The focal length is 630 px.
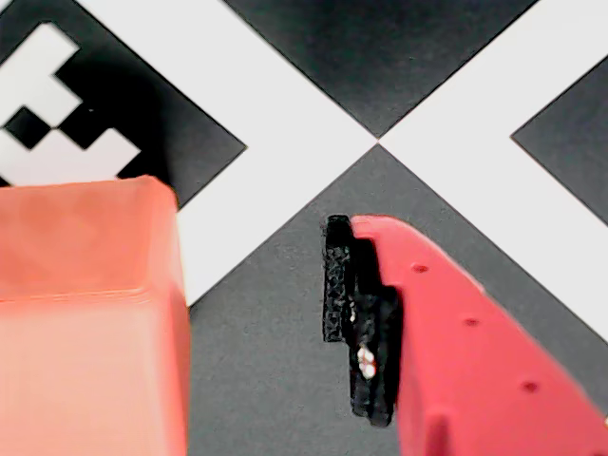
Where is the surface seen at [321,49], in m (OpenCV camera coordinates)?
(-0.001, -0.028, 0.099)

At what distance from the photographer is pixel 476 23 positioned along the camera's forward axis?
98mm

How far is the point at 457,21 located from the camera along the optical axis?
0.321 feet

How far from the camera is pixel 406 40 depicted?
0.10 m

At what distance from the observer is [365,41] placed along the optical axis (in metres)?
0.10

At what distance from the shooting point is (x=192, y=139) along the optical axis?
0.10 metres

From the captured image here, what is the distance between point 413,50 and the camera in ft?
0.33

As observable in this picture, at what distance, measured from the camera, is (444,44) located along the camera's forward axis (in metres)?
0.10

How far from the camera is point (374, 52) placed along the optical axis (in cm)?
9.9

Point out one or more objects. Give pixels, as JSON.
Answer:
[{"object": "orange cube", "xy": [90, 313]}, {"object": "checkered mat", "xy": [284, 123]}]
